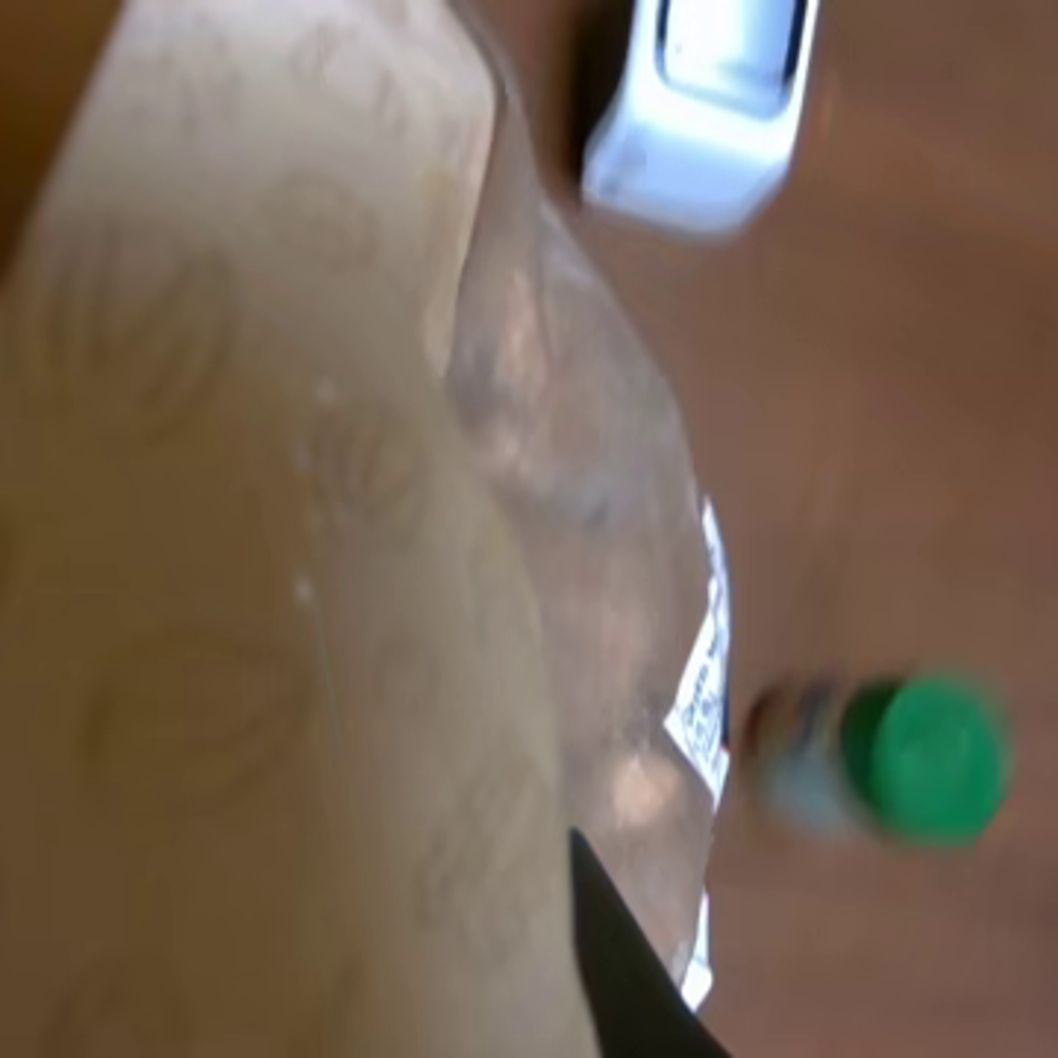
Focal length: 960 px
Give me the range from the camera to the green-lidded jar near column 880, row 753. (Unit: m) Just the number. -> 0.360
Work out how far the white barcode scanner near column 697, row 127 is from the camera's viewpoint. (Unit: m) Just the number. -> 0.415
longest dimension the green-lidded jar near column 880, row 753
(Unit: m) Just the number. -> 0.103
